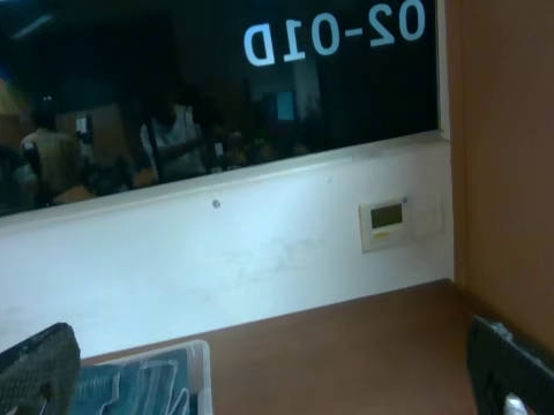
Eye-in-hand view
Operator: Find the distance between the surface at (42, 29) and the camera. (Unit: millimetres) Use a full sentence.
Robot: The surface at (42, 29) lies at roughly 734 mm from the camera.
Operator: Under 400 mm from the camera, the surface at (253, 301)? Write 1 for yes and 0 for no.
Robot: 0
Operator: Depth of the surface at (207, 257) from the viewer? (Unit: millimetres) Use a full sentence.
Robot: The estimated depth of the surface at (207, 257) from the camera is 898 mm.
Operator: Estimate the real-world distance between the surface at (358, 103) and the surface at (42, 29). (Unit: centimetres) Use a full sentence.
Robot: From the surface at (358, 103) to the surface at (42, 29) it is 70.0 cm.
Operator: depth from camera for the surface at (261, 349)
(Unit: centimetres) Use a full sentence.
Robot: Measured from the camera, the surface at (261, 349) is 85.9 cm away.
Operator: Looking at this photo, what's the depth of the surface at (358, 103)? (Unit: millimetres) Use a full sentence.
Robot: In camera coordinates, the surface at (358, 103) has a depth of 890 mm.
